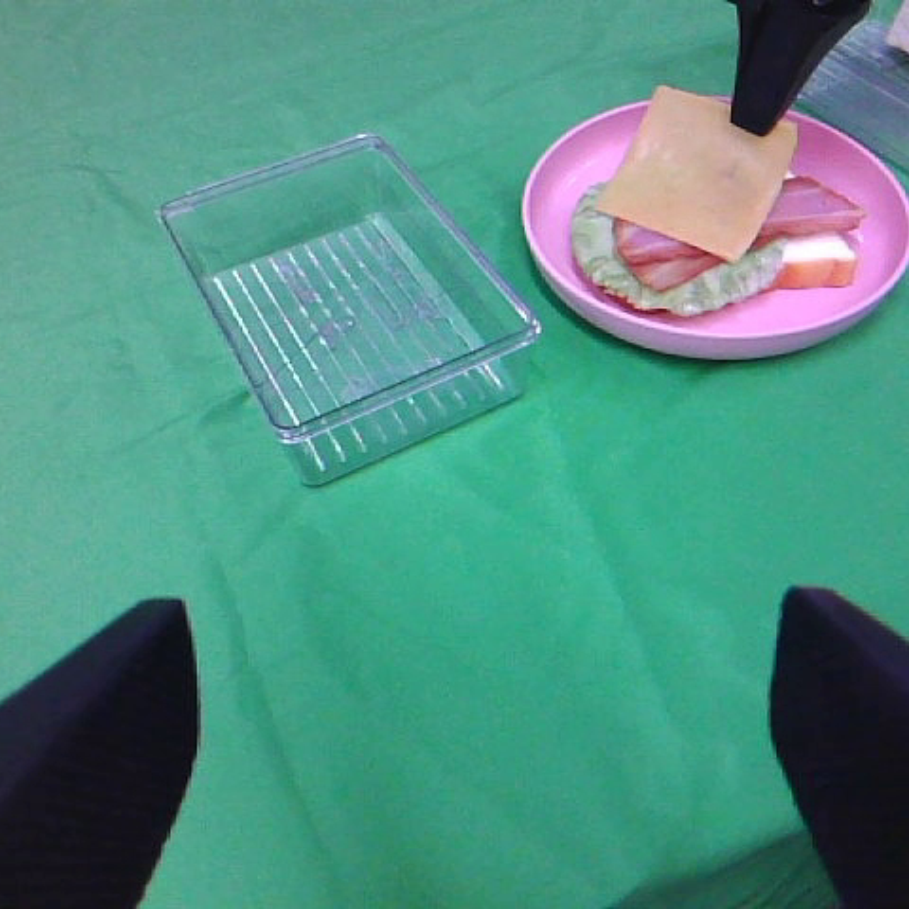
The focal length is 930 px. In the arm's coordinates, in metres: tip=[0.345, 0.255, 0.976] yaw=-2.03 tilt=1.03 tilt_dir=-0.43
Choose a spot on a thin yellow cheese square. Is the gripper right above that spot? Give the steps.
Thin yellow cheese square: pixel (697, 178)
Spot straight below the gripper: below the image
Gap right in the image ~ 0.108 m
Gap up in the image ~ 0.344 m
Image right, in the arm's axes = (cos(yaw), sin(yaw)) = (cos(-2.03), sin(-2.03)) = (-0.443, -0.896)
Image up, in the arm's axes = (-sin(yaw), cos(yaw)) = (0.896, -0.443)
Move = gap right * image right + gap up * image up = 0.108 * (-0.443, -0.896) + 0.344 * (0.896, -0.443) = (0.260, -0.249) m
New position = tip + move = (0.345, 0.255) + (0.260, -0.249) = (0.605, 0.006) m
Length of the move = sqrt(0.260**2 + (-0.249)**2) = 0.360 m
Lined up (within 0.02 m)? 0.360 >= 0.02, so no
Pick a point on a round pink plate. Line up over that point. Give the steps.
Round pink plate: pixel (773, 322)
Spot straight below the gripper: below the image
Gap right in the image ~ 0.148 m
Gap up in the image ~ 0.292 m
Image right, in the arm's axes = (cos(yaw), sin(yaw)) = (cos(-2.03), sin(-2.03)) = (-0.443, -0.896)
Image up, in the arm's axes = (-sin(yaw), cos(yaw)) = (0.896, -0.443)
Move = gap right * image right + gap up * image up = 0.148 * (-0.443, -0.896) + 0.292 * (0.896, -0.443) = (0.196, -0.262) m
New position = tip + move = (0.345, 0.255) + (0.196, -0.262) = (0.541, -0.007) m
Length of the move = sqrt(0.196**2 + (-0.262)**2) = 0.327 m
Lined up before moving (within 0.02 m)? 0.327 >= 0.02, so no
